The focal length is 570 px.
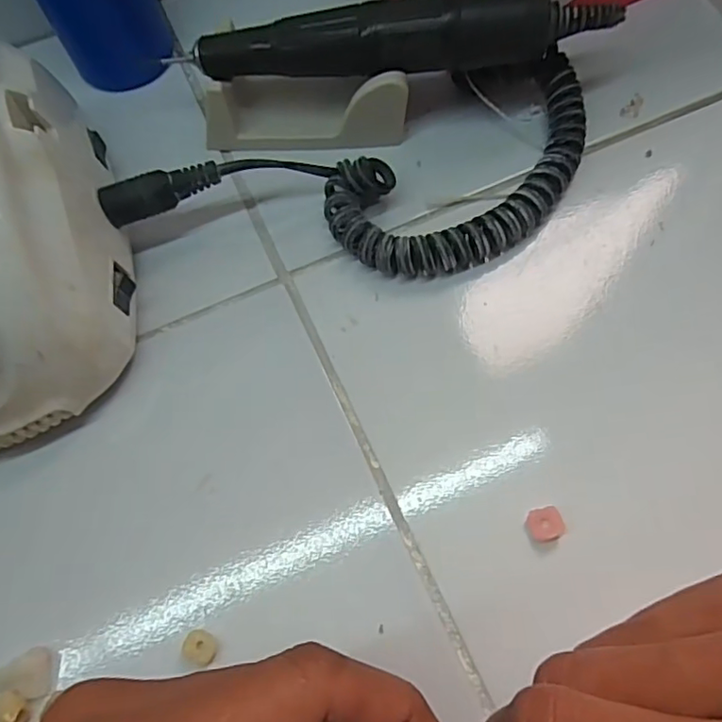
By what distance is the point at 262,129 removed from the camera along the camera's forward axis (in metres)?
0.27

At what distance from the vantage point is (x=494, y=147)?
0.26 metres

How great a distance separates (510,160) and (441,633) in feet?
0.64

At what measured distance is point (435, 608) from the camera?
0.624 ft

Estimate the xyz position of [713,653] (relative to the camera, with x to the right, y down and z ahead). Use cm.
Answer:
(7.8, 6.4, 12.6)

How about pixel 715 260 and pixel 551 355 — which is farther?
pixel 551 355

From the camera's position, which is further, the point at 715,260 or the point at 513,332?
the point at 513,332

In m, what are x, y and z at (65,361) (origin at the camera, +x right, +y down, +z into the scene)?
(-0.101, 0.000, 0.197)

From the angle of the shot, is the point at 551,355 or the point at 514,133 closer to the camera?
the point at 514,133

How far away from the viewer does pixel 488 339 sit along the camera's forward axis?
56.9 cm

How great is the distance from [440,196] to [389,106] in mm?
43

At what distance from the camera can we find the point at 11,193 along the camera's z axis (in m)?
0.18

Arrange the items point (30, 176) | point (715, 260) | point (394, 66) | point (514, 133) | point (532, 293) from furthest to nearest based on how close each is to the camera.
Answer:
point (532, 293)
point (715, 260)
point (514, 133)
point (394, 66)
point (30, 176)

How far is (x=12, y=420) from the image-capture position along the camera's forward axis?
0.650ft

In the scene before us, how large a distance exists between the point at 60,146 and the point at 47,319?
67 mm

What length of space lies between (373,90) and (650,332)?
41.9cm

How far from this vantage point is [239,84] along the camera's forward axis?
269 mm

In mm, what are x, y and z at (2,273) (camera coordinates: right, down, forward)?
(-111, -27, 177)

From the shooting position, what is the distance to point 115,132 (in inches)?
10.69

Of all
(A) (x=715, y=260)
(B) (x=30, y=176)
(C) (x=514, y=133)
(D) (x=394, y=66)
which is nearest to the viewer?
(B) (x=30, y=176)

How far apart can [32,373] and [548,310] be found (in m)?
0.47

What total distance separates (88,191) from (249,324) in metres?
0.28

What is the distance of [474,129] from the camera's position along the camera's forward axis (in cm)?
26.4
